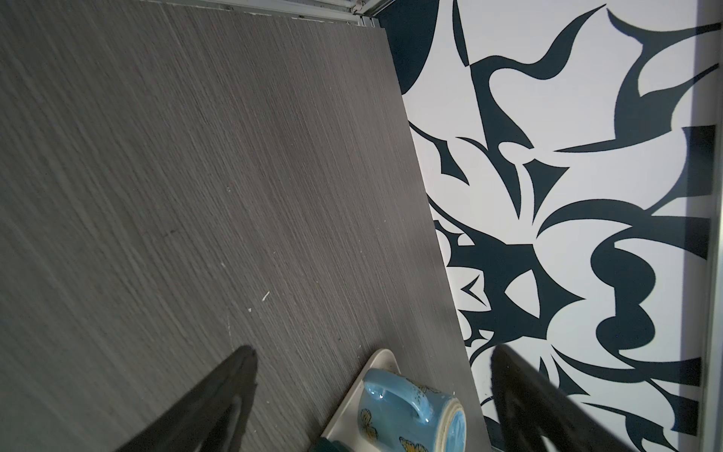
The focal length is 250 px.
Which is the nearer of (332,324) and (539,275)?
(332,324)

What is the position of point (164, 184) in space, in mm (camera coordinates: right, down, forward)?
(-160, -23, 196)

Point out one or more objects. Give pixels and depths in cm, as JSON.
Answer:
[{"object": "blue mug", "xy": [407, 407], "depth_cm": 30.1}]

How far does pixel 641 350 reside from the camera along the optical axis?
1.548 feet

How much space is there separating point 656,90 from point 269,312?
0.541 m

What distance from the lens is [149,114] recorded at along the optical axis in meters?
0.191

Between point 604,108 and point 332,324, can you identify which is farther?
point 604,108

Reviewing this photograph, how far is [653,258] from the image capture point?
1.333ft

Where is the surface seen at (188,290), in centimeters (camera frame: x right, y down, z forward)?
(-14.7, 5.6, 20.3)

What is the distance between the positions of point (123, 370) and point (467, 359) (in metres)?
0.687

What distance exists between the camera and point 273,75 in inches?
10.79

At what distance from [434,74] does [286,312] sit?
44.4 centimetres

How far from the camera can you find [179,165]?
20.4 centimetres

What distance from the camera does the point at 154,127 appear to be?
0.193 m

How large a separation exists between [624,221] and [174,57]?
0.616 metres

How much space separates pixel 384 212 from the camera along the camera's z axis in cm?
41.4

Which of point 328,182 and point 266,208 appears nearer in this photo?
point 266,208

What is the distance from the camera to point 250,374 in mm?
92
